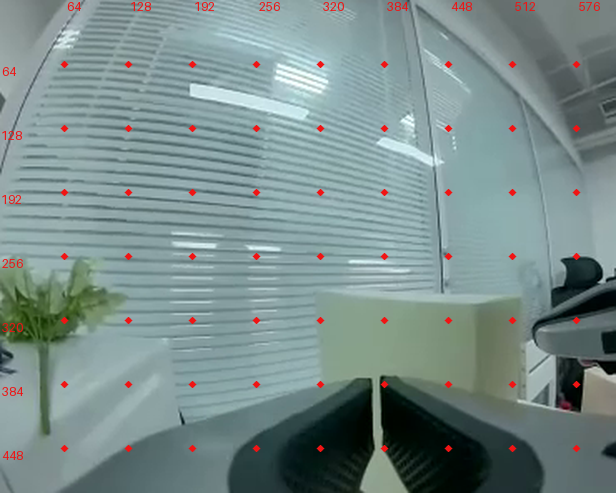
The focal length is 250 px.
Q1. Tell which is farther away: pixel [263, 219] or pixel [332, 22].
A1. Pixel [332, 22].

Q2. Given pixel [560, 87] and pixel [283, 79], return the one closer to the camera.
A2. Looks like pixel [283, 79].

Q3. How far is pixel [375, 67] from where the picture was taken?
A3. Close to 71.8 centimeters.

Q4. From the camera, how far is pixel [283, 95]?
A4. About 58.7 centimeters.

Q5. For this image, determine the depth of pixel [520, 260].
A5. The depth is 91.6 centimeters.

